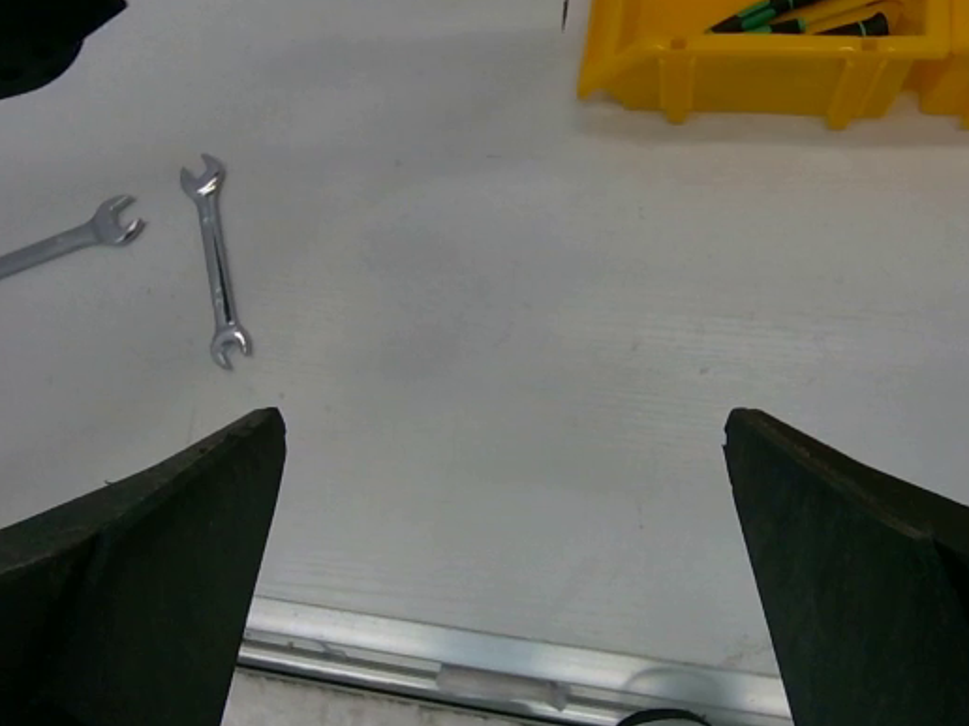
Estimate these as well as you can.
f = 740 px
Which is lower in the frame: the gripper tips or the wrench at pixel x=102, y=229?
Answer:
the gripper tips
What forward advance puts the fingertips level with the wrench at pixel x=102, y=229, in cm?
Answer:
29.3 cm
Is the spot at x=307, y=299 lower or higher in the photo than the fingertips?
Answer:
higher
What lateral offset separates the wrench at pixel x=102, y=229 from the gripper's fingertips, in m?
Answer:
0.271 m to the left
